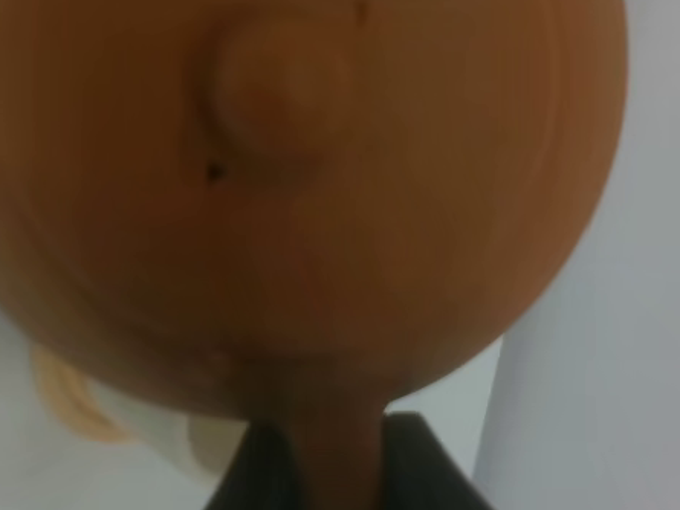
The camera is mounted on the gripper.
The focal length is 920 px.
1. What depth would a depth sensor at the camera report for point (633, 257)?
I'd say 16 in.
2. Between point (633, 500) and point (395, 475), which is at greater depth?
Point (633, 500) is further.
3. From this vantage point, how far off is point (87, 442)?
It's about 9 in away.
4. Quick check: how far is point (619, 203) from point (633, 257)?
1 in
